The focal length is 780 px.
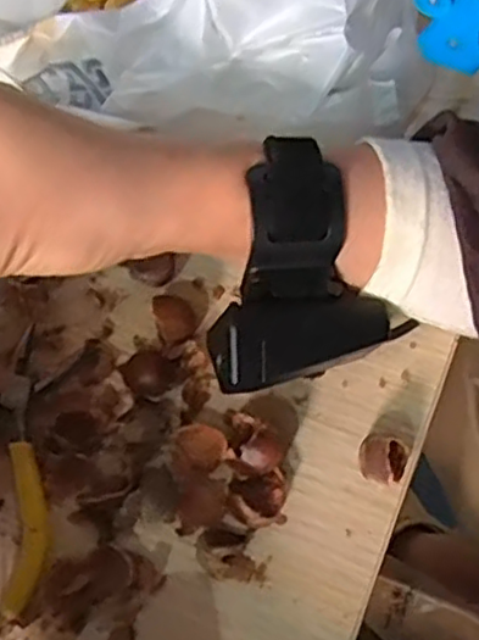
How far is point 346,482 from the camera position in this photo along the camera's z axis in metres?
0.319

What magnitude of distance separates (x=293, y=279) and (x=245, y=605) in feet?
0.414

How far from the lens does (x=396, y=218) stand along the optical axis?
29.3 centimetres

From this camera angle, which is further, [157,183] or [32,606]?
[32,606]

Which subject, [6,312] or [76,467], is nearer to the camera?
[76,467]

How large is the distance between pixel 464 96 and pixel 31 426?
0.868 feet

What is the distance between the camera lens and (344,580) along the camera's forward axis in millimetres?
303

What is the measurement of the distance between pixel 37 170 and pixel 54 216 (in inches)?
0.66

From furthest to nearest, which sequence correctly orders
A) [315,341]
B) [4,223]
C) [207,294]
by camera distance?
[207,294]
[315,341]
[4,223]

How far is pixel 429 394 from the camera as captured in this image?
0.331 meters

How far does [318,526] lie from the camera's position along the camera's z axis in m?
0.314

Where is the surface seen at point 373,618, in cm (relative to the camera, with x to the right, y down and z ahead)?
(12.5, 27.6, 72.4)

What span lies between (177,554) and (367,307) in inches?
4.87

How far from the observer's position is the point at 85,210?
10.98 inches

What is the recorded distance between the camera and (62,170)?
0.276 m

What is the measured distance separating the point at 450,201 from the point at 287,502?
0.137 meters

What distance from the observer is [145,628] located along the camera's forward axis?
307 millimetres

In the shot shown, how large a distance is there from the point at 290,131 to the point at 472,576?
2.086ft

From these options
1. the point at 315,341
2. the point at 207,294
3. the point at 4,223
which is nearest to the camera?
the point at 4,223

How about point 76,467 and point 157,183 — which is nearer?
point 157,183

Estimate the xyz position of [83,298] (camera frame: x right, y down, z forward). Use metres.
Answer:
(-0.071, -0.010, 0.369)

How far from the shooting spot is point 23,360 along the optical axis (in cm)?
35.5

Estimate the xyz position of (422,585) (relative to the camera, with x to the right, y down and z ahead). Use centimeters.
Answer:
(16.6, 24.0, 69.9)
